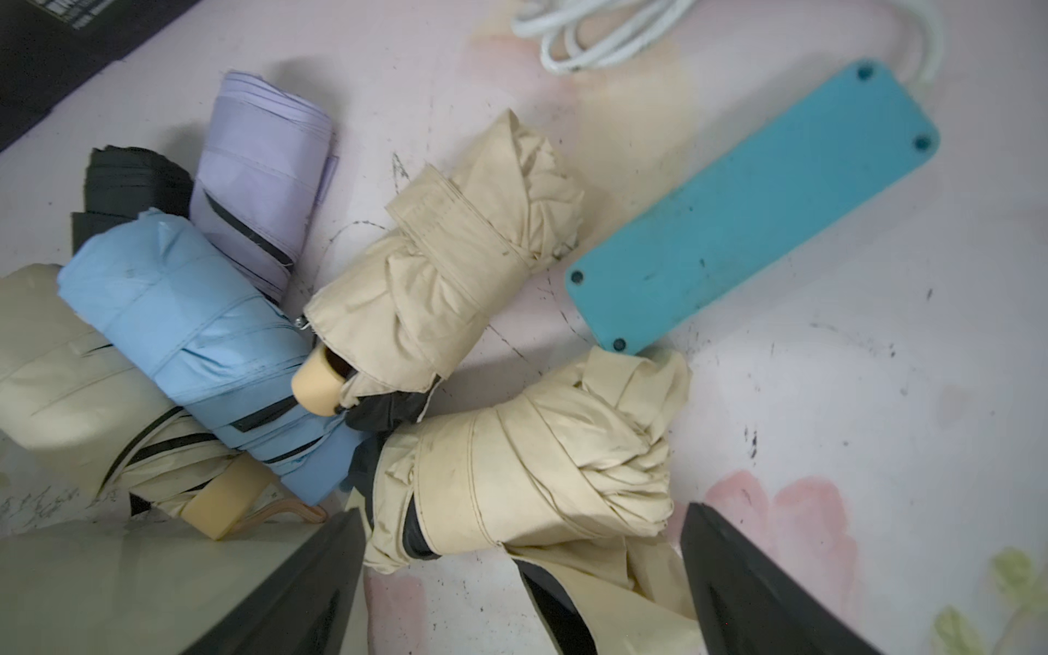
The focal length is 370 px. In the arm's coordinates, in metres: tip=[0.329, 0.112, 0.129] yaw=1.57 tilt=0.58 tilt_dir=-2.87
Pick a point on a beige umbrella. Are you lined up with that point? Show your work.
Beige umbrella: at (543, 448)
Spot straight below the gripper: (545, 464)
Gap right in the image ≈ -0.001 m
Gap up in the image ≈ 0.006 m
Image right, in the arm's axes = (cos(yaw), sin(yaw)) = (cos(1.57), sin(1.57)) = (0.001, 1.000)
Image up, in the arm's axes = (-sin(yaw), cos(yaw)) = (-1.000, 0.001)
Move = gap right × image right + gap up × image up = -0.001 × (0.001, 1.000) + 0.006 × (-1.000, 0.001) = (-0.006, -0.001) m
Target = tip + move = (0.329, 0.112) + (-0.006, -0.001) = (0.323, 0.111) m
Length of the move = √((-0.006)² + (-0.001)²) = 0.006 m
Lined up (within 0.02 m)? 0.006 < 0.02, so yes
